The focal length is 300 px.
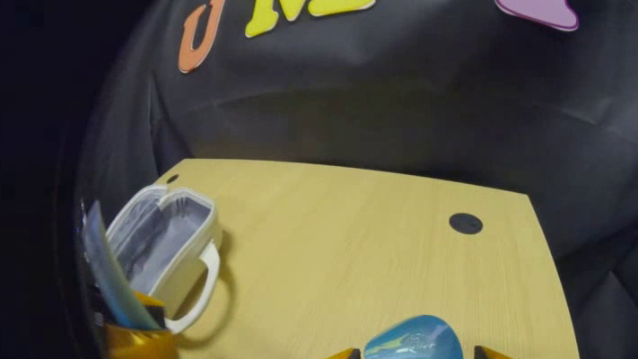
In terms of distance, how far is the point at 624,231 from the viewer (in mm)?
355

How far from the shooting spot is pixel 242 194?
582 mm

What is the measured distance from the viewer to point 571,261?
0.464 metres

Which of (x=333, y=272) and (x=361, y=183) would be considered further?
(x=361, y=183)

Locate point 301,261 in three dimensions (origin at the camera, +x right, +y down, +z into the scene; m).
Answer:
(-0.029, 0.124, 0.376)

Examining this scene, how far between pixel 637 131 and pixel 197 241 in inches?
30.69

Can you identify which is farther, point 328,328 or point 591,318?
point 591,318

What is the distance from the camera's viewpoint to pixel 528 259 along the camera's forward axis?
29.7 cm

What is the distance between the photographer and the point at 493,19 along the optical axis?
335mm

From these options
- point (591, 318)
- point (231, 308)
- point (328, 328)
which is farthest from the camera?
point (591, 318)

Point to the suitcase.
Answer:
(166,243)

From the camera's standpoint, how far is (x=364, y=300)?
0.298 meters

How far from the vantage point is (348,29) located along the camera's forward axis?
467mm

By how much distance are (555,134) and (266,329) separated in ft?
1.898

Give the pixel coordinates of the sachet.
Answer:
[112, 266]

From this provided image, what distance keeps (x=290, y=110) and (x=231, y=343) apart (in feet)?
1.699

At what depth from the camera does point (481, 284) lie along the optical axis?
28.2 centimetres

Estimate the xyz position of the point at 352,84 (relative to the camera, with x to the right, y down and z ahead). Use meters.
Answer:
(0.050, -0.208, 0.521)

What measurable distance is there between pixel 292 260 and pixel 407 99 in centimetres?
36.9
